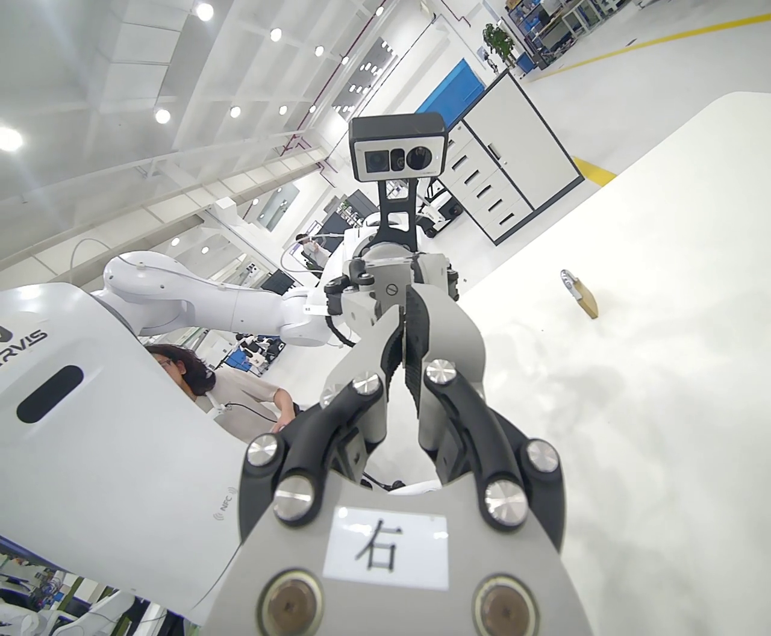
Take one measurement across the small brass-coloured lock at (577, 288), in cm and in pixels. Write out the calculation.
True size ≈ 6.8 cm
Endpoints: (562, 270), (598, 315)
Size in pixels = sqrt((598 - 562)^2 + (315 - 270)^2) = 58 px
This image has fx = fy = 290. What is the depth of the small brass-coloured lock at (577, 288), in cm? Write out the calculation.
Distance = focal length * true size / size in pixels = 290 * 6.8 / 58 = 34.0 cm
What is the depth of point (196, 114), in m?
3.940
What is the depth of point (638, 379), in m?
0.255
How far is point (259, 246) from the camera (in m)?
5.218
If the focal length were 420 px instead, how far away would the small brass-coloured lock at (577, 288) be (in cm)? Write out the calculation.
Distance = focal length * true size / size in pixels = 420 * 6.8 / 58 = 49.2 cm
